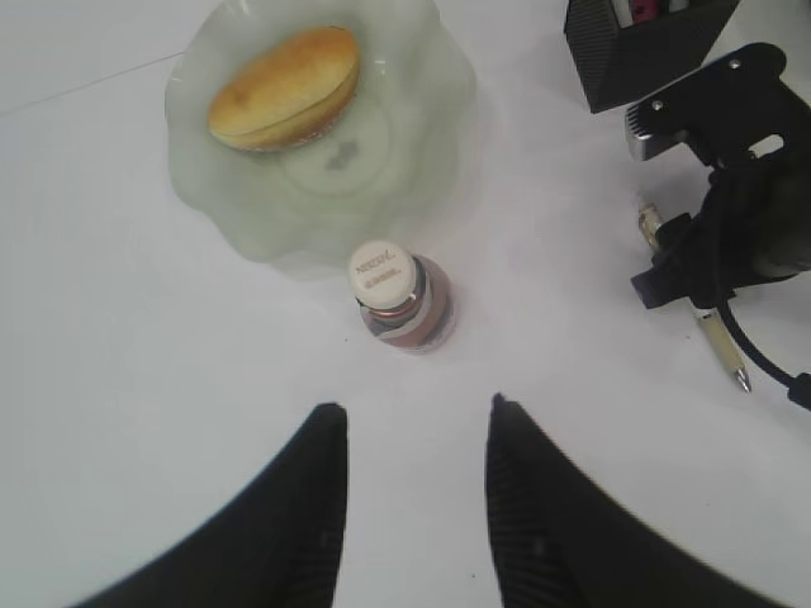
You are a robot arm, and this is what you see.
Relative to the hand, does the bread at <288, 95> fall on the left or right? Tell me briefly.
Answer: The bread at <288, 95>? left.
vertical offset of the bread at <288, 95> from the tool axis in the gripper frame? (in inches) Tell me briefly.
Answer: A correction of 1.5 in up.
Would lining up on the black pen holder at <629, 62> mean heading right? (Y/N)
Answer: Y.
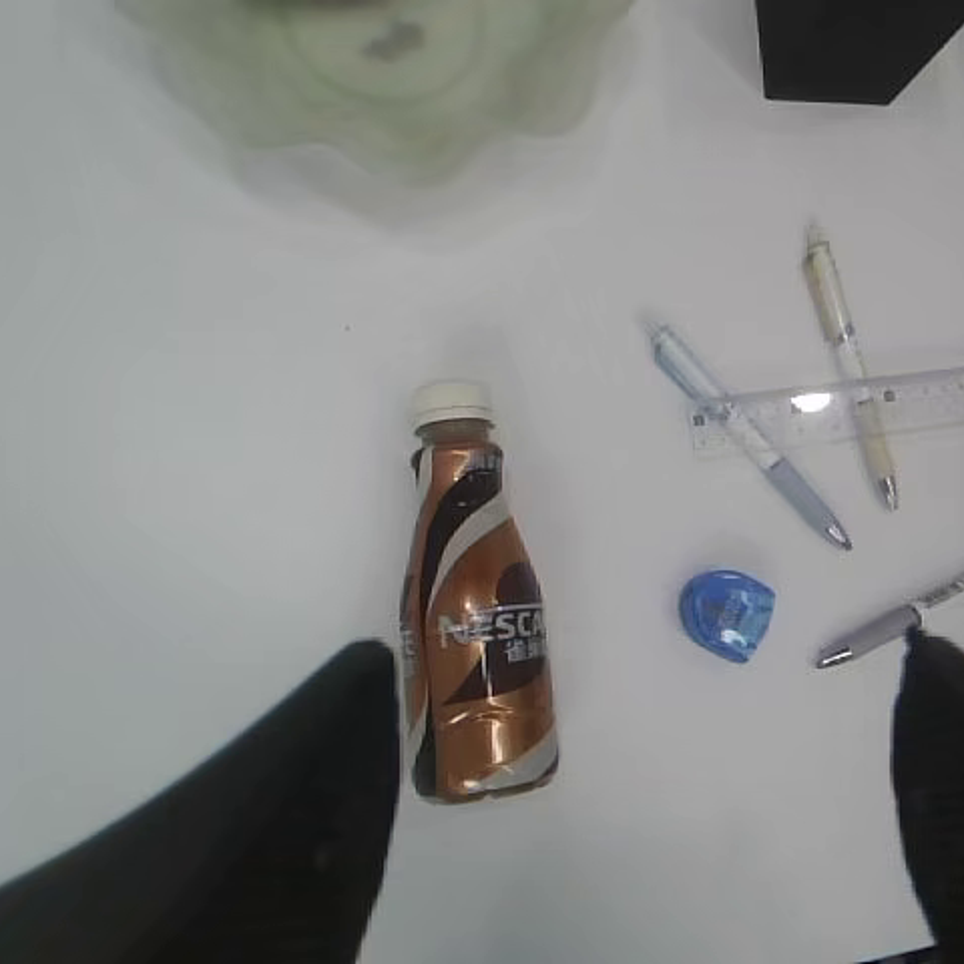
Relative to the hand, does the white cap at <442, 400> fall on the left or right? Tell me briefly.
Answer: The white cap at <442, 400>? left.
Would lining up on the Nescafe coffee bottle at <474, 641> mean heading right? (Y/N)
Answer: N.
